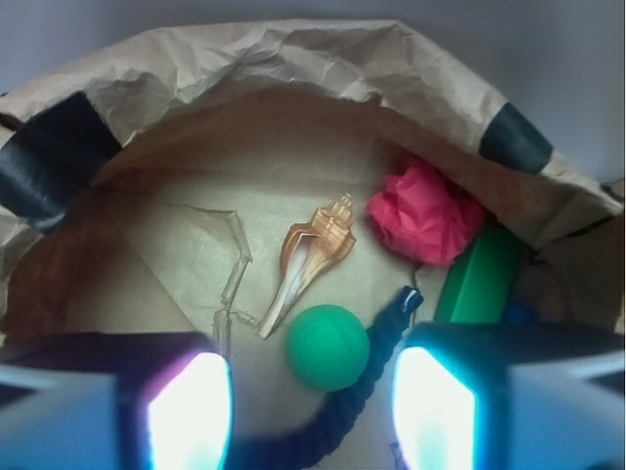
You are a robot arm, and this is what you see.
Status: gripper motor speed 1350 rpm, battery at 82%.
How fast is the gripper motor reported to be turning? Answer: The gripper motor is reported to be turning at 1350 rpm.
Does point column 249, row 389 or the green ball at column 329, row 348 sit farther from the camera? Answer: point column 249, row 389
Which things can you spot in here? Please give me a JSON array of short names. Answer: ["seashell", "green ball", "crumpled pinkish-red object", "green block", "dark blue twisted rope-like object", "crinkled brown paper", "black tape", "clear tape", "gripper fingers"]
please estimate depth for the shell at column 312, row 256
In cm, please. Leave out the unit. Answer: 16.8
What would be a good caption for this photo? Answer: A spiral seashell, a green ball and other colourful odds and ends lie inside a crinkled brown paper enclosure.
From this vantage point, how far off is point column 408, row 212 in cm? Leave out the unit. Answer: 15.5
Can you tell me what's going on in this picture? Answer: A gripper is looking down into a brown paper enclosure with crumpled edges and patches of black tape. A shell sits near the middle, with a green ball, a dark blue twisted object, a green block and a crumpled pinkish-red thing around it. The two gripper fingers at the bottom are blurry and shine with bright bluish-white light.
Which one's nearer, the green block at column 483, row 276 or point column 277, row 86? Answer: point column 277, row 86
